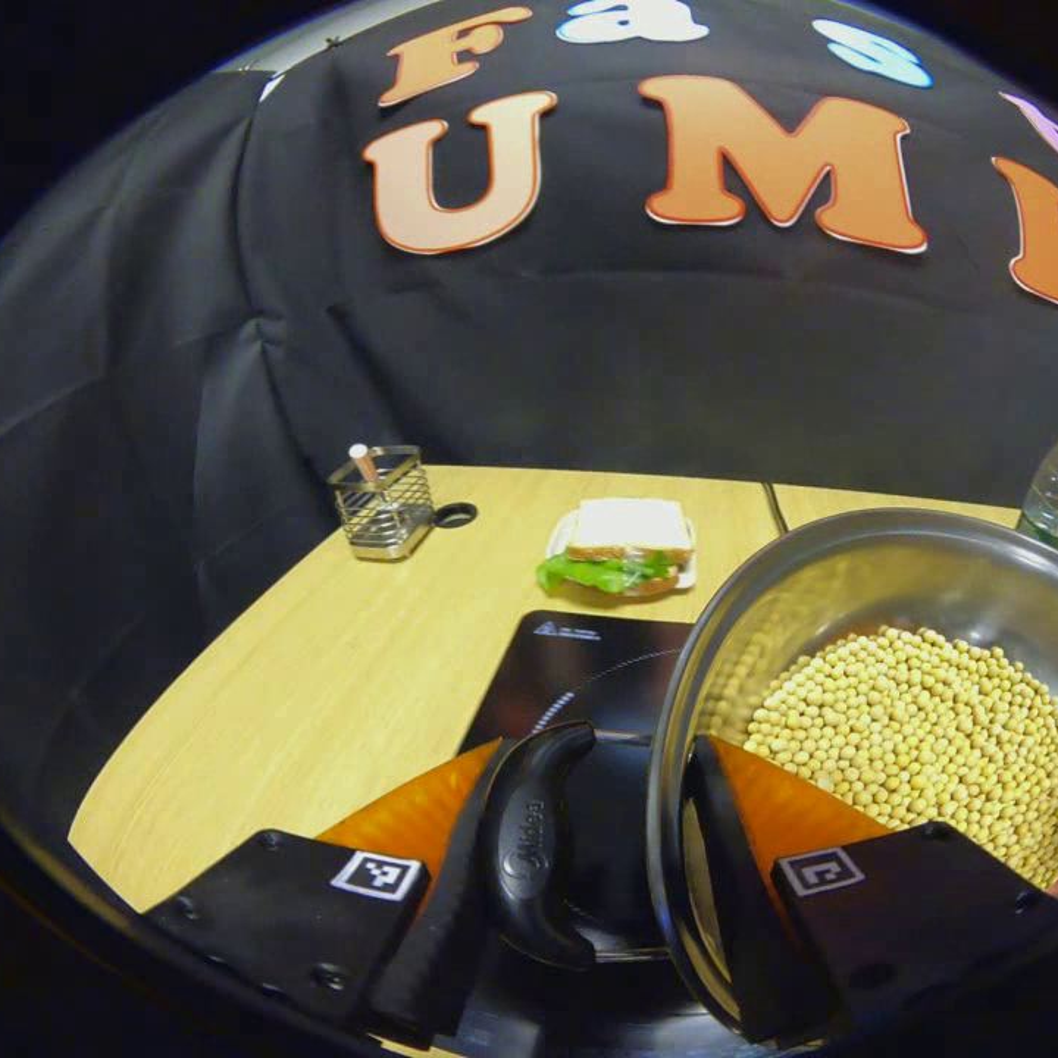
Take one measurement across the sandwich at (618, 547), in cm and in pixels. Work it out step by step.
Physical span ≈ 11.7 cm
Endpoints: (563, 547), (692, 547)
Span in the image = 692 − 563 = 129 px
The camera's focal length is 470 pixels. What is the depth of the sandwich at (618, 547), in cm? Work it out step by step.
Depth = focal length × physical span ÷ span in the image = 470 × 11.7 ÷ 129 = 42.6 cm
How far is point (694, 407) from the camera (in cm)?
62.1
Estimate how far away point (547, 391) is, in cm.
66.1
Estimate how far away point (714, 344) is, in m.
0.558
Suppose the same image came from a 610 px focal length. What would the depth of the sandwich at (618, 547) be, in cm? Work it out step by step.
Depth = focal length × physical span ÷ span in the image = 610 × 11.7 ÷ 129 = 55.3 cm
